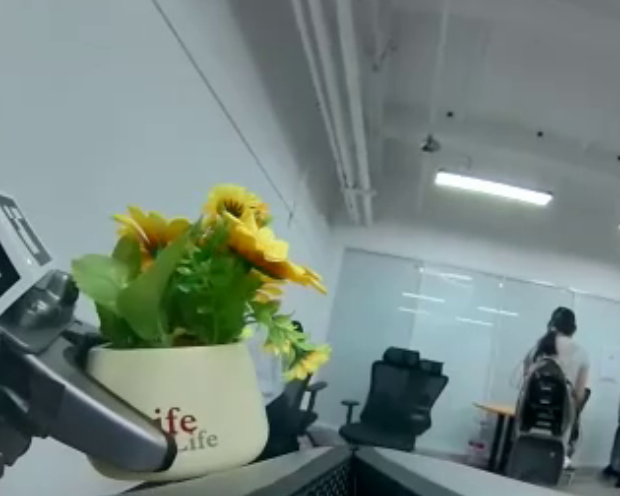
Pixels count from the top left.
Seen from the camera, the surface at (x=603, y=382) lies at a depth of 2.39 m.
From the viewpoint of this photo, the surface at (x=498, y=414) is 2.26 m away.
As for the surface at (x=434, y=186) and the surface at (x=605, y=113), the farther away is the surface at (x=434, y=186).
